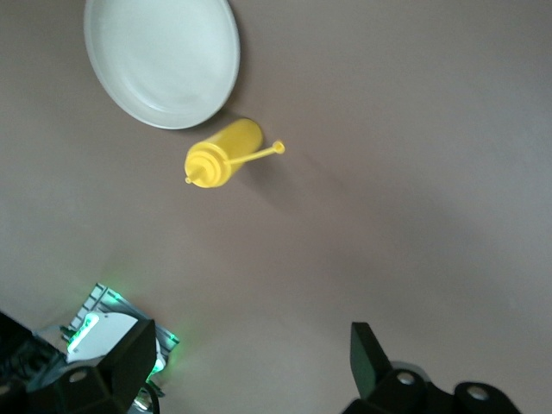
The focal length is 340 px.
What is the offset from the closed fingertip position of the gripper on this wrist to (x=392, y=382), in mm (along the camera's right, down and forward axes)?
(46, -6, -62)

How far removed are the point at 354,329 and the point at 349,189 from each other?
33.4 cm

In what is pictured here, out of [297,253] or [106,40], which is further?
[297,253]

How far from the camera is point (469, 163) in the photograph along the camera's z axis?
416mm

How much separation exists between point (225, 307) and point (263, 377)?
0.594 ft

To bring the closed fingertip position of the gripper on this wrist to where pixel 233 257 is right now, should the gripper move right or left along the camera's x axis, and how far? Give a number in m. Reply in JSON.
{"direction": "left", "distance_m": 0.063}

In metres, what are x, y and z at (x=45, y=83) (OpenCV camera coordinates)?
(-0.340, -0.183, 0.482)

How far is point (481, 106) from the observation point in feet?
1.270

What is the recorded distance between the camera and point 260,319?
0.597 metres

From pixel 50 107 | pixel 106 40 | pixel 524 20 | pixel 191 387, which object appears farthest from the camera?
pixel 191 387

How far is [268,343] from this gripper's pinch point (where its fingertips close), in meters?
0.493

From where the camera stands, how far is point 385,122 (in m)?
0.415

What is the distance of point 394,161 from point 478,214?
0.134 m

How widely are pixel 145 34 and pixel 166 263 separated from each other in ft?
1.174

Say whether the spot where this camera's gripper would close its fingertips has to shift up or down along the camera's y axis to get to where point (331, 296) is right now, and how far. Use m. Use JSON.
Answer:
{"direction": "down", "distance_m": 0.083}

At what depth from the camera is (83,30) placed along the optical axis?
439 millimetres

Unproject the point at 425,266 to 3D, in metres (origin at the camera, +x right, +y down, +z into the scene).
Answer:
(0.217, 0.086, 0.489)

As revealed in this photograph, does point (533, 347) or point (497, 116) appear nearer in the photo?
point (497, 116)

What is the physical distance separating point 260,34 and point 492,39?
259 millimetres

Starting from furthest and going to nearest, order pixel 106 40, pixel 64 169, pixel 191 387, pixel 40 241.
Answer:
pixel 191 387 > pixel 40 241 > pixel 64 169 > pixel 106 40

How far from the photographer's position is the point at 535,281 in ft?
1.529

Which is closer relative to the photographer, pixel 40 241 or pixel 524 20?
pixel 524 20

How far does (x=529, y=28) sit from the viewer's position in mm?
348

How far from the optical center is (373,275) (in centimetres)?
51.2

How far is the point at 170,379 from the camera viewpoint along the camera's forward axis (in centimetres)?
72.3

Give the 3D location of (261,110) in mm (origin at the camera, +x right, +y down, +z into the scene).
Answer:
(-22, -128, 439)

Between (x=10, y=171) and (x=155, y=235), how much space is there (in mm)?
272
